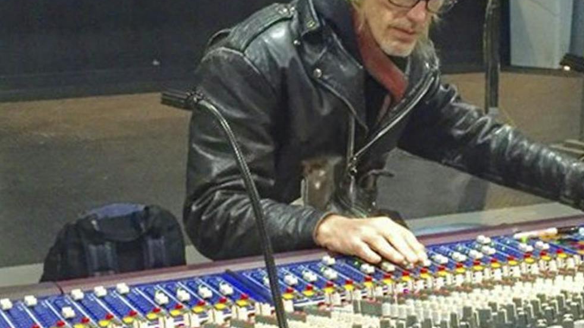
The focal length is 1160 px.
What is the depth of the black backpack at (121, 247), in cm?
233.2
